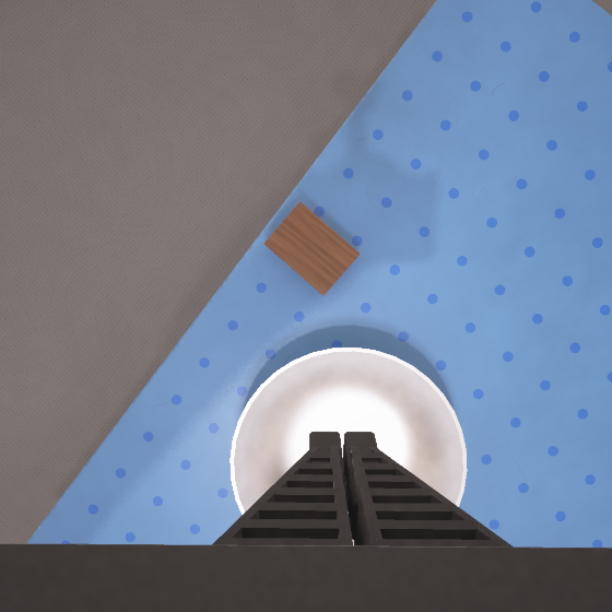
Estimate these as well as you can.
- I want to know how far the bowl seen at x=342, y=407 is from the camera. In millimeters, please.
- 411 mm
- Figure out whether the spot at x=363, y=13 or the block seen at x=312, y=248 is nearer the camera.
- the block seen at x=312, y=248
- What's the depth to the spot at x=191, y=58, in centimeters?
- 116.2 cm
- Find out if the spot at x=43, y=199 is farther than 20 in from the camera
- yes
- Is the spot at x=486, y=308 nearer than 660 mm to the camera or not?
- yes
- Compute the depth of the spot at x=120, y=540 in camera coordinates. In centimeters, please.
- 42.2 cm
